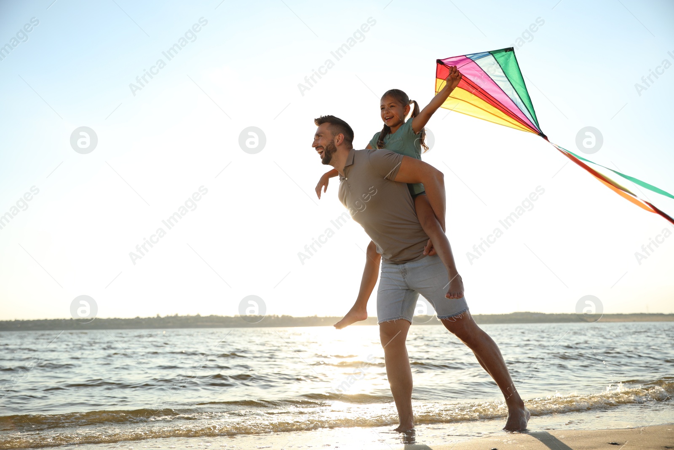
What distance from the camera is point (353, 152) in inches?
115

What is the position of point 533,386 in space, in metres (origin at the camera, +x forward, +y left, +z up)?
(6.82, -2.93, -2.41)

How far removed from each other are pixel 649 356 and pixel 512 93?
1212cm

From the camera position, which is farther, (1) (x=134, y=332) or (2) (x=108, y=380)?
(1) (x=134, y=332)

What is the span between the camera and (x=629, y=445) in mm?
2580

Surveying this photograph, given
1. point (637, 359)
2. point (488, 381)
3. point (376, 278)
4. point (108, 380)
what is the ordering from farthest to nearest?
point (637, 359)
point (108, 380)
point (488, 381)
point (376, 278)

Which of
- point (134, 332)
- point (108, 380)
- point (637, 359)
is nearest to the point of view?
point (108, 380)

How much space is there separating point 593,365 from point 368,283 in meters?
8.80

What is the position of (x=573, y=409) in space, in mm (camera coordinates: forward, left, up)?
(4551, -2358, -1840)

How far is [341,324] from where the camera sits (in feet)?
10.5

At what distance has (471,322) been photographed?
9.04 ft

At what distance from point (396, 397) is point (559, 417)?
2.03 metres

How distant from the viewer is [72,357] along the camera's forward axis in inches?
635

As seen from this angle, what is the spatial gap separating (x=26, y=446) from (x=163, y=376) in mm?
6462

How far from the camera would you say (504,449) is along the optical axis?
253 centimetres

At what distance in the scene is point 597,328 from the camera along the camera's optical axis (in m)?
45.8

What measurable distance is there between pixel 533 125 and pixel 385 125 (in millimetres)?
1099

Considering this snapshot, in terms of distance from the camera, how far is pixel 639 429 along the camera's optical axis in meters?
3.18

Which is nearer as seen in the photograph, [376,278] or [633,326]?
[376,278]

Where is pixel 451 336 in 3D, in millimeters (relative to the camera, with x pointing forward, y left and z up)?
(25484, -6386, -6210)

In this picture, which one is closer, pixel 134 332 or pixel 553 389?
pixel 553 389

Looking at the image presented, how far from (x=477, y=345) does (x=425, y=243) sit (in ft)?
2.26

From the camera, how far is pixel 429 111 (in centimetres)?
278
